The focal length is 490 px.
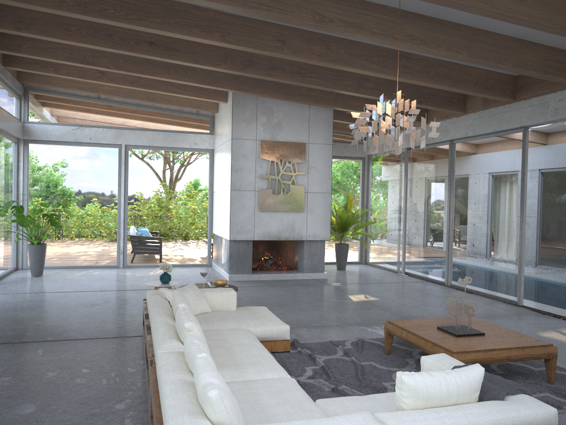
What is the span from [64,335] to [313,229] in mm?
5411

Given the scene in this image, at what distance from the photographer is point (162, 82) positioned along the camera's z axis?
933cm

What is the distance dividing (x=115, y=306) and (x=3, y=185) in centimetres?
408

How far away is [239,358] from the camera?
3.74m

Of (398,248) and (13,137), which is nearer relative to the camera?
(13,137)

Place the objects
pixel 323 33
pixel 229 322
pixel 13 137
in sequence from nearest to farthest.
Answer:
pixel 229 322, pixel 323 33, pixel 13 137

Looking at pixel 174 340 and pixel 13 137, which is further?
pixel 13 137

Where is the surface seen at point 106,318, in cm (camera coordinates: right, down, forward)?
(-222, 133, 620)

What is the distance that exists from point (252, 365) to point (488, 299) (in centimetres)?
569

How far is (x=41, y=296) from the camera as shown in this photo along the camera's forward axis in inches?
294

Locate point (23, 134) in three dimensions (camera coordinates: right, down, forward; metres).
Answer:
(-5.33, -1.60, 10.11)

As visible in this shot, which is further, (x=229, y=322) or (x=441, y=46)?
(x=441, y=46)

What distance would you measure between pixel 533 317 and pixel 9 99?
967 centimetres

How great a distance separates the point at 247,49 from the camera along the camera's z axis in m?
6.36

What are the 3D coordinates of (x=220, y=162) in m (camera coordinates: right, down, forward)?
(-1.33, -1.06, 10.45)

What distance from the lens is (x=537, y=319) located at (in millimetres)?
6698

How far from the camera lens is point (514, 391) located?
2.62 metres

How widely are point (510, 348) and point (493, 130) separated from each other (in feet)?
16.0

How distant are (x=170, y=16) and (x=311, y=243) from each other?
17.4 ft

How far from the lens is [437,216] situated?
970 cm

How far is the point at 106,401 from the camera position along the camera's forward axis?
144 inches

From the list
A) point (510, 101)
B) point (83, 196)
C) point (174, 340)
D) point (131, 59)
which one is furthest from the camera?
point (83, 196)

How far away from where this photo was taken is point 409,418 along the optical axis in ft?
7.52
